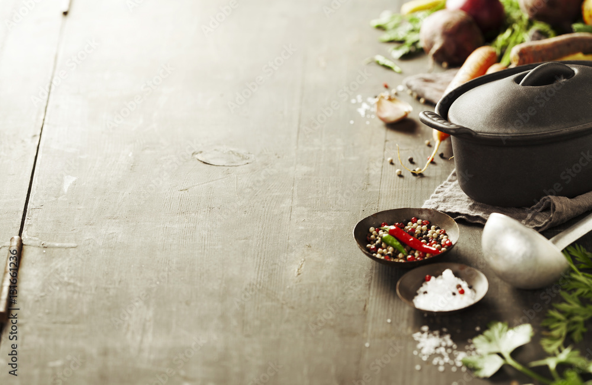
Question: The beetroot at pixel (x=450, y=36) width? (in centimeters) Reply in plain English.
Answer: The beetroot at pixel (x=450, y=36) is roughly 7.1 centimetres across.

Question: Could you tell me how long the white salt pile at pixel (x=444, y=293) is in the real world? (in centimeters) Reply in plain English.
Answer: The length of the white salt pile at pixel (x=444, y=293) is about 4.6 centimetres.

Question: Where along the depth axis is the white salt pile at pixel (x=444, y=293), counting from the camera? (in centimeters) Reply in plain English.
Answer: Measured from the camera, the white salt pile at pixel (x=444, y=293) is 66.1 centimetres away.

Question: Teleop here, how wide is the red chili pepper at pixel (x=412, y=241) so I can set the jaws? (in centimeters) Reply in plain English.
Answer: A gripper closing on the red chili pepper at pixel (x=412, y=241) needs an opening of about 0.8 centimetres.

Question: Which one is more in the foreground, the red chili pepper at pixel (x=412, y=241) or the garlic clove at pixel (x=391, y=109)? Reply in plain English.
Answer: In the depth comparison of the red chili pepper at pixel (x=412, y=241) and the garlic clove at pixel (x=391, y=109), the closer one is the red chili pepper.

